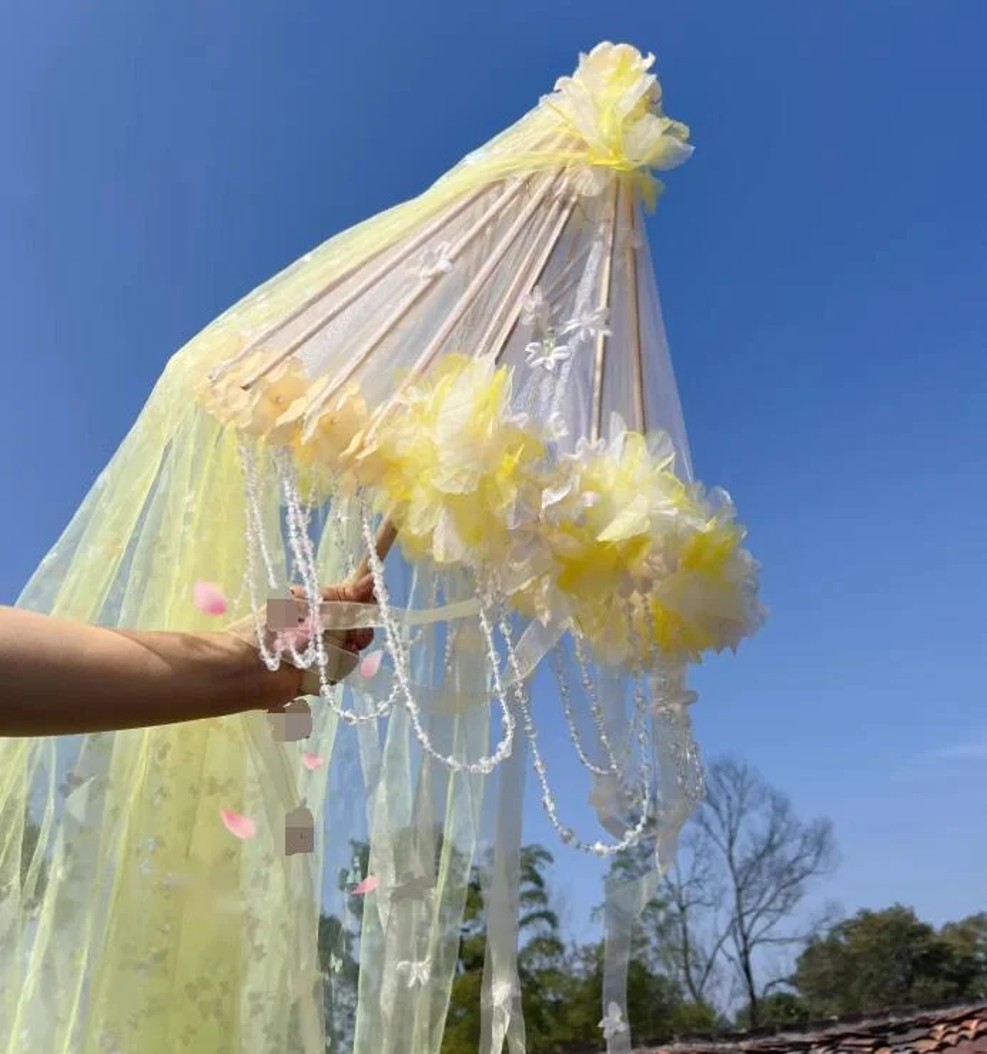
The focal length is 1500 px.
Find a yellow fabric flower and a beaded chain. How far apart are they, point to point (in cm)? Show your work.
Yellow fabric flower: pixel (457, 462), depth ≈ 104.0 cm
Beaded chain: pixel (404, 682), depth ≈ 106.2 cm
Offset in the image plane ≈ 15.9 cm
Depth offset = 106.2 - 104.0 = 2.2 cm
Straight-line distance = √(offset in the image plane² + depth offset²) = √(15.9² + 2.2²) = 16.1 cm
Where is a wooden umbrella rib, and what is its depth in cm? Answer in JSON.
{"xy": [347, 275], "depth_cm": 121.9}
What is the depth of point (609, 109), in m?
1.254
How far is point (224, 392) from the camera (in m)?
1.103
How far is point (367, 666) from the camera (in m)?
1.166
